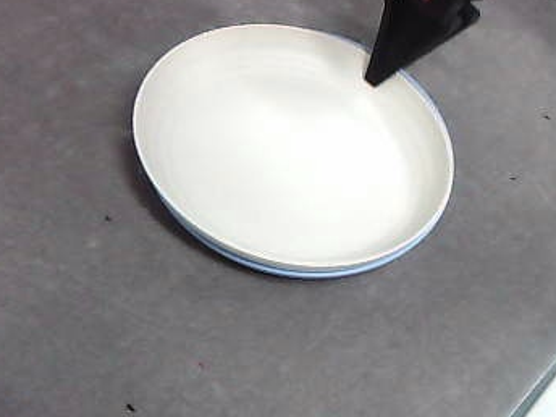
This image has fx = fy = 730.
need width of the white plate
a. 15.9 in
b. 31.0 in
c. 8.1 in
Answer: c
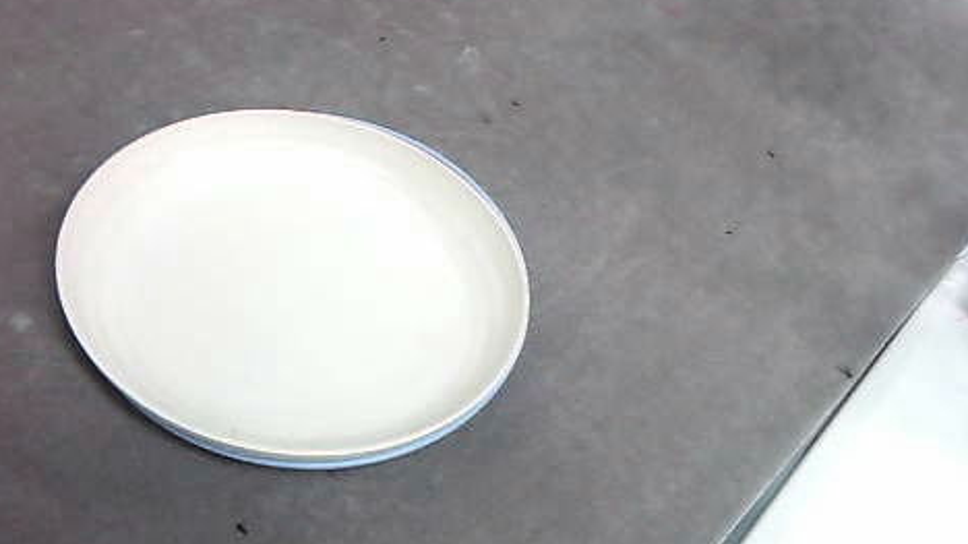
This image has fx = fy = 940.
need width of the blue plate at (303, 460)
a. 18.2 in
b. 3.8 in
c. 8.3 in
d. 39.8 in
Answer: c
